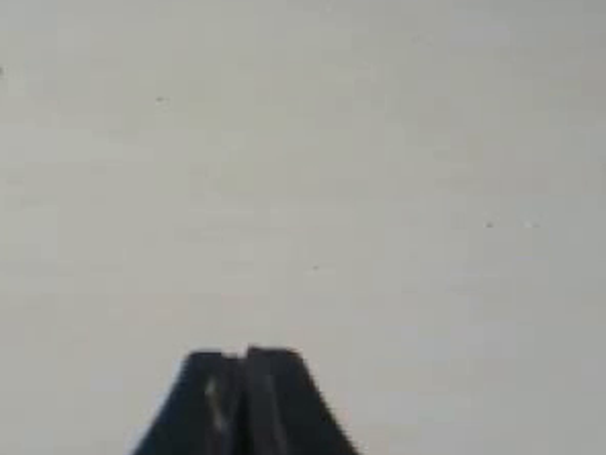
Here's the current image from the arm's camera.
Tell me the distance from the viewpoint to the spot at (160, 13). Approx. 22.1 in
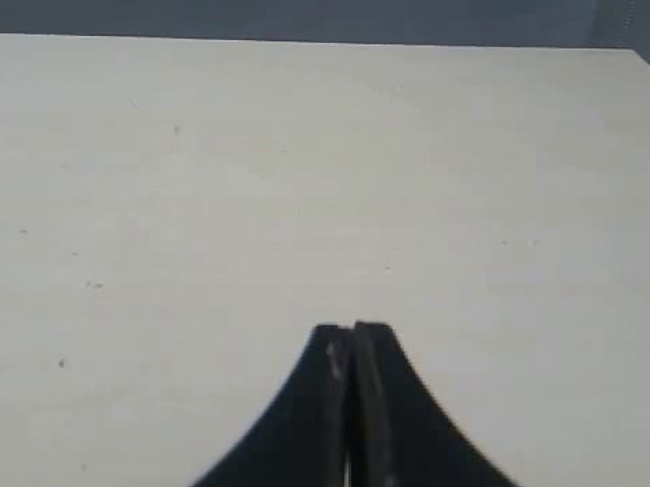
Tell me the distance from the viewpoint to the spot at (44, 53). Approx. 24.0 in
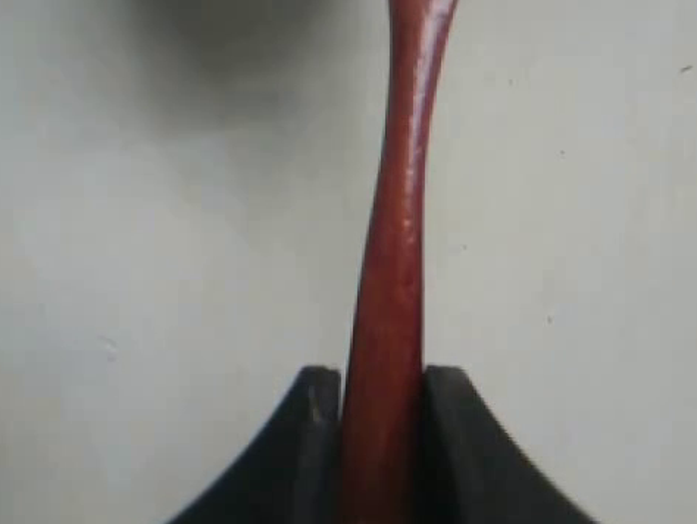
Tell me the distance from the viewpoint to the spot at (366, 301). Approx. 4.2 in
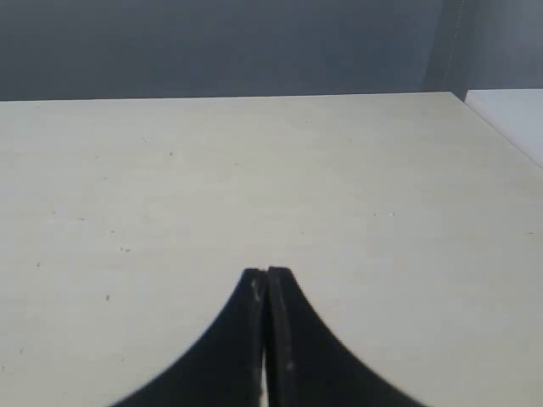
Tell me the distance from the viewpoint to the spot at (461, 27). Approx. 34.3 in
